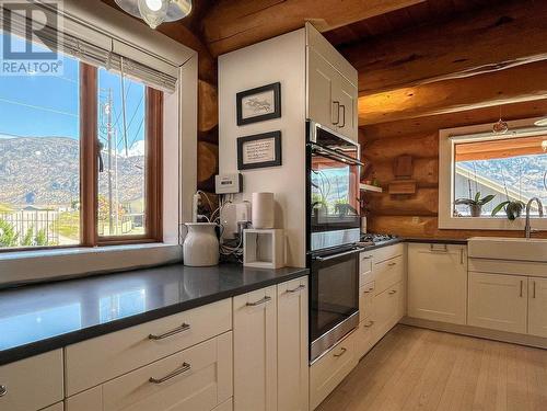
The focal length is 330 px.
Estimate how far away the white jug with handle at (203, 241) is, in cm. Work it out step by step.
Edge pixels: (200, 222), (200, 267)
True size ≈ 24.9 cm
Size in the image = 267 − 222 = 45 px
Depth = focal length × true size / size in the image = 330 × 24.9 / 45 = 182.6 cm
